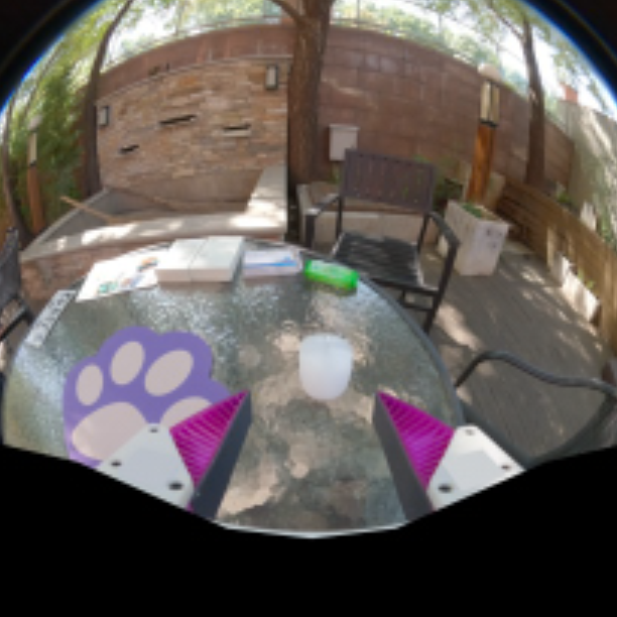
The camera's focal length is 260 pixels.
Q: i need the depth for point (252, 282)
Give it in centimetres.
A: ~44.8 cm.
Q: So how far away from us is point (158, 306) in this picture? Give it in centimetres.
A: ~38.8 cm.
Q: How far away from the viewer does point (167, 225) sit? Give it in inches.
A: ~51.6 in.
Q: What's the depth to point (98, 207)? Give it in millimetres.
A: ~2300 mm.
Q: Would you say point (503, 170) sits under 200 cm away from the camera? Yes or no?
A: No.
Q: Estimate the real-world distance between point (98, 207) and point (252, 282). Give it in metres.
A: ~3.367 m.
